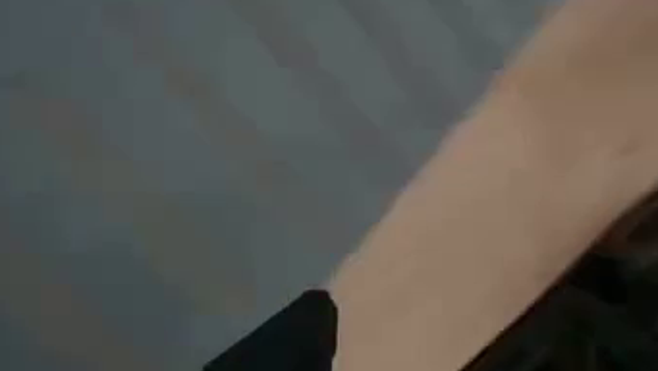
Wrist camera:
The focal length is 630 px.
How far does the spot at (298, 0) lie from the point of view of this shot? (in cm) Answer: Depth: 19.8 cm.
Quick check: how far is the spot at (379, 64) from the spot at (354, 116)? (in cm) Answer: About 2.1 cm.
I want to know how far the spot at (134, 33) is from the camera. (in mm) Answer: Roughly 173 mm.
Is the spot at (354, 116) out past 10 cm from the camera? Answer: yes
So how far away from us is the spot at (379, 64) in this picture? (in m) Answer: About 0.211 m from the camera.
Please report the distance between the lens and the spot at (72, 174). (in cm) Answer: Its depth is about 16.3 cm.
